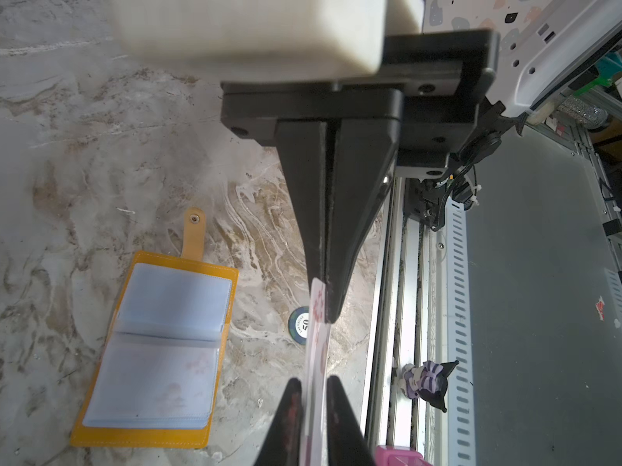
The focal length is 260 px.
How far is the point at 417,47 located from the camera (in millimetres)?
92

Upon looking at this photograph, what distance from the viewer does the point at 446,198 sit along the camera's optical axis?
1.470 feet

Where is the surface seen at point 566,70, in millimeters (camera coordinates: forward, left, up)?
(282, -267, 159)

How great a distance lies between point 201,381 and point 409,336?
0.246 m

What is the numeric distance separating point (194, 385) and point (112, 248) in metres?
0.155

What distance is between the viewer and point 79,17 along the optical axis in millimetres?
379

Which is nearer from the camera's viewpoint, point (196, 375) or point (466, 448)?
point (196, 375)

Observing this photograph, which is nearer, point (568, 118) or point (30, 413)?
point (30, 413)

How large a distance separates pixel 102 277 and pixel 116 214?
0.220 ft

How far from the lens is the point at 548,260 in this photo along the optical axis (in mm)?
474

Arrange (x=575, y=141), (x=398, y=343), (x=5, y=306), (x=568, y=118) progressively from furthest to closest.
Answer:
(x=568, y=118) → (x=575, y=141) → (x=398, y=343) → (x=5, y=306)

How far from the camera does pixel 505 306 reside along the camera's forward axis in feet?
1.310

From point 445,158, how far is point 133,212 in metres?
0.309

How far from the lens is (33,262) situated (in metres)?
0.247

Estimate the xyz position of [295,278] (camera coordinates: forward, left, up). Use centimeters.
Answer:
(31.8, 1.9, -5.3)

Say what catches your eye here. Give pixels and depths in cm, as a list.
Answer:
- white credit card (317, 342): 9.5 cm

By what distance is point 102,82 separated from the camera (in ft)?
1.143

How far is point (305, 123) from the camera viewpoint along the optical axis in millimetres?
99
